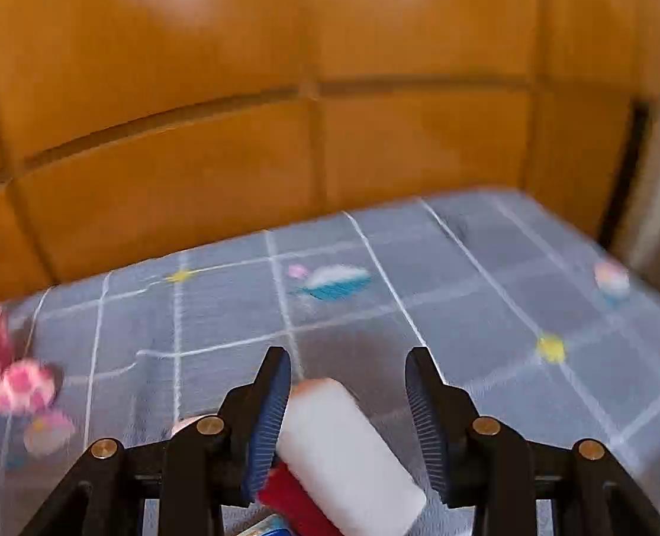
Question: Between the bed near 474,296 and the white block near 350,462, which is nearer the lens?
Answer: the white block

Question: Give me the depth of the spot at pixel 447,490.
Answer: 0.064 meters

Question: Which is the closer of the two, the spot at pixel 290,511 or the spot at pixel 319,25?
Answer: the spot at pixel 290,511

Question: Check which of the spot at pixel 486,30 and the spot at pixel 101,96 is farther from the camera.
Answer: the spot at pixel 486,30

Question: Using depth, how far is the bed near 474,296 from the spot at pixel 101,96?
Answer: 0.429 meters

